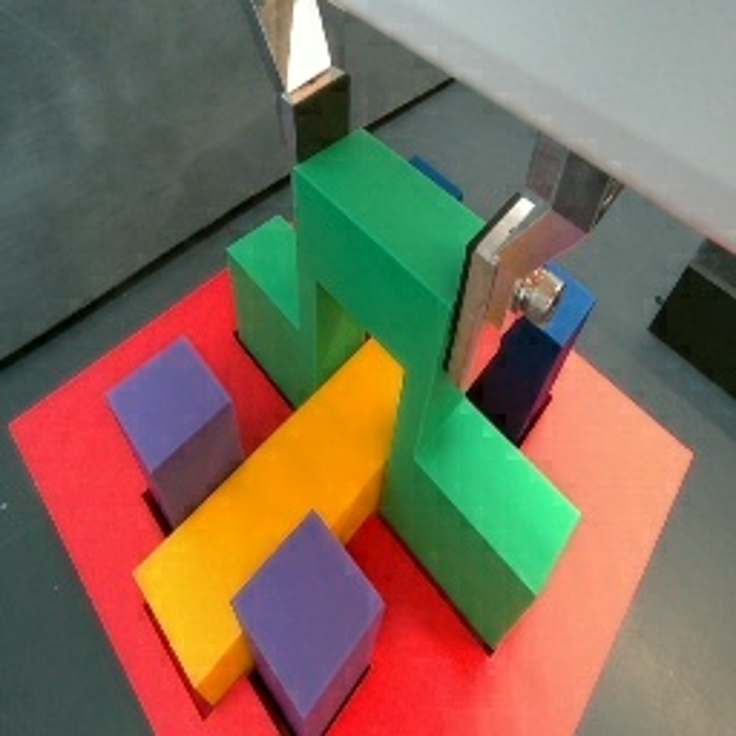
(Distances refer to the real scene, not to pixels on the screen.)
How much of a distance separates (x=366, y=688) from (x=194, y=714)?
0.059 metres

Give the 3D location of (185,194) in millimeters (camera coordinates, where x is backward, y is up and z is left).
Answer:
(-333, 99, 129)

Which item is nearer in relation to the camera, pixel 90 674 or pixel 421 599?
pixel 421 599

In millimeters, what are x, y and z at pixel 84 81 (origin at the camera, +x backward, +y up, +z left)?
(-294, 143, 181)

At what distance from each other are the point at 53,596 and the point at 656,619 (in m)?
0.306

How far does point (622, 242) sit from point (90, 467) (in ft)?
1.326

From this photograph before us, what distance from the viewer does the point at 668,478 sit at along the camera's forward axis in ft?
0.689

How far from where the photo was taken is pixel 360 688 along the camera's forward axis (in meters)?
0.160

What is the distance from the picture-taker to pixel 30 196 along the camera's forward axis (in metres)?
0.280

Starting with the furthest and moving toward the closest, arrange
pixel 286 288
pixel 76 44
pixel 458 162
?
pixel 458 162, pixel 76 44, pixel 286 288

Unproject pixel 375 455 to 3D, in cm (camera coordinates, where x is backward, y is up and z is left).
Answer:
(-17.5, -2.5, -0.6)

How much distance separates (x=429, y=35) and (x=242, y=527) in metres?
0.127

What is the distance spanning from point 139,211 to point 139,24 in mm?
97

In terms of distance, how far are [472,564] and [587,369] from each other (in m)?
0.124

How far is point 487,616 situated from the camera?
166 millimetres

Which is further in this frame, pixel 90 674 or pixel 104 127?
pixel 104 127

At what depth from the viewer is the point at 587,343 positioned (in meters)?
0.322

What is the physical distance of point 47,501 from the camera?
7.28 inches

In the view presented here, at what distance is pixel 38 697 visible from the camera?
0.198m

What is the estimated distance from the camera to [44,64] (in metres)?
0.281

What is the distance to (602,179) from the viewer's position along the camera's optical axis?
0.085 meters

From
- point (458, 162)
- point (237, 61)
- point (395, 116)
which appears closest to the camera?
point (237, 61)

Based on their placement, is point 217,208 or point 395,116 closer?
point 217,208
